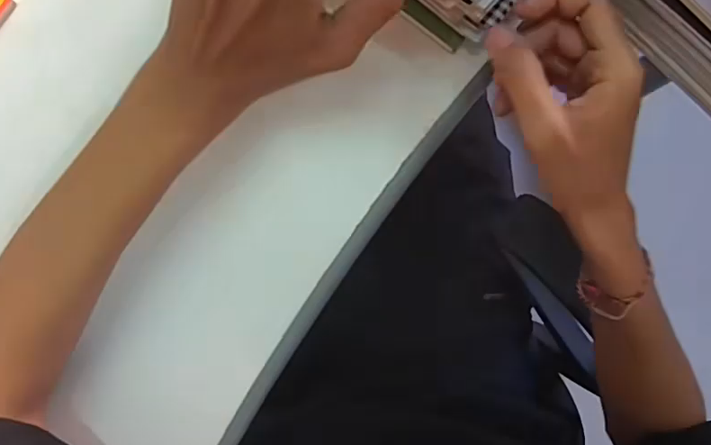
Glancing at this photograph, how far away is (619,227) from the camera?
29.1cm

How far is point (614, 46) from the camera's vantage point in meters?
0.250

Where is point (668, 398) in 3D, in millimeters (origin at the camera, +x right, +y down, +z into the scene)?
(224, 134, 337)

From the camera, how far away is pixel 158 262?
1.078 feet

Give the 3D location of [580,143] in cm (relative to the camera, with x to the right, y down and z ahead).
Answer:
(11.3, -3.8, 25.9)

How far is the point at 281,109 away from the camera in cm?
32.5

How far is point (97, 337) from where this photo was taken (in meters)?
0.328

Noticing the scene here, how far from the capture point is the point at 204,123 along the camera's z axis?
0.882 feet

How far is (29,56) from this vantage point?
33.4cm

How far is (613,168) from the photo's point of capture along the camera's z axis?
27.2cm

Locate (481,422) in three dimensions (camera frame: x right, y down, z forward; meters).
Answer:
(0.129, 0.209, 0.535)

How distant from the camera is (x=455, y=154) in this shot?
508 mm
